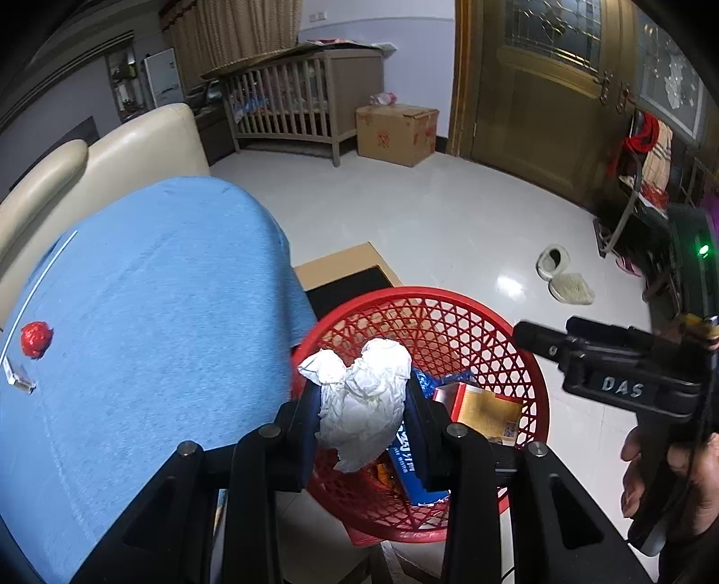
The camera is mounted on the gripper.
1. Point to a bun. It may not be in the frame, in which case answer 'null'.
null
2. Give the pixel coordinates of a cardboard carton. It may not be in the frame, in which case answer 'null'.
(396, 133)
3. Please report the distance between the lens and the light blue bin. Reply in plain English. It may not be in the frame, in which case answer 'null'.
null
4. Depth of the blue cloth at pixel (157, 315) from the viewer? Reply in plain English. It may not be in the frame, in which case answer 'null'.
The blue cloth at pixel (157, 315) lies at roughly 22 centimeters from the camera.
